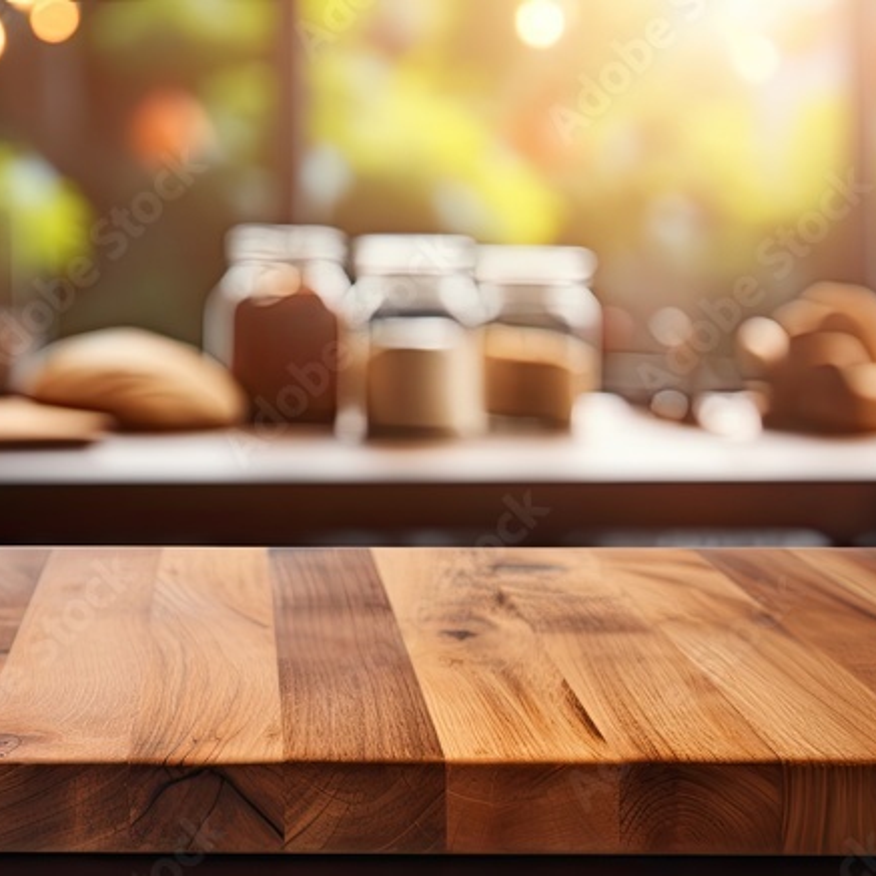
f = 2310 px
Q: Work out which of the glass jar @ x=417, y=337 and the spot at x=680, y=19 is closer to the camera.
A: the glass jar @ x=417, y=337
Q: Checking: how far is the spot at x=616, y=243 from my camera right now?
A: roughly 1.94 m
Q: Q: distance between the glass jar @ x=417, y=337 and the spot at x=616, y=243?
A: roughly 0.50 m
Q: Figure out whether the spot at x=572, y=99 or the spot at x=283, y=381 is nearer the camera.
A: the spot at x=283, y=381
